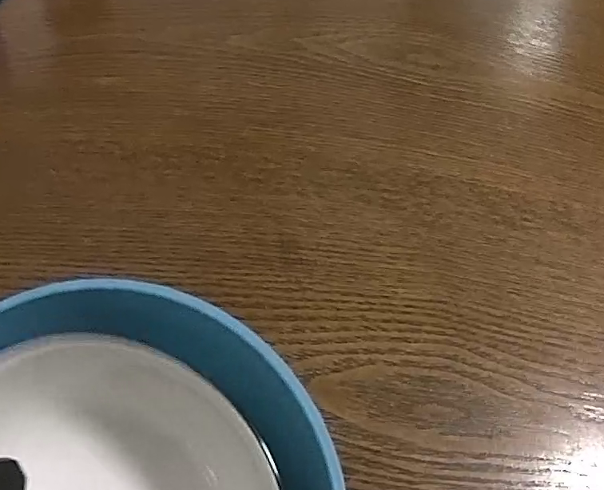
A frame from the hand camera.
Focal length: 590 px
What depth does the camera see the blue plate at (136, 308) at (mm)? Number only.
157

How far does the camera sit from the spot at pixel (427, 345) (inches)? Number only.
9.7

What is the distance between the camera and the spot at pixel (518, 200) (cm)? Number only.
29.6

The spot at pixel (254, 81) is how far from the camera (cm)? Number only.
33.8

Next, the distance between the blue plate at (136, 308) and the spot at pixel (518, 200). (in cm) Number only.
21.4

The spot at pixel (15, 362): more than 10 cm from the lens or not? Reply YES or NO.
YES

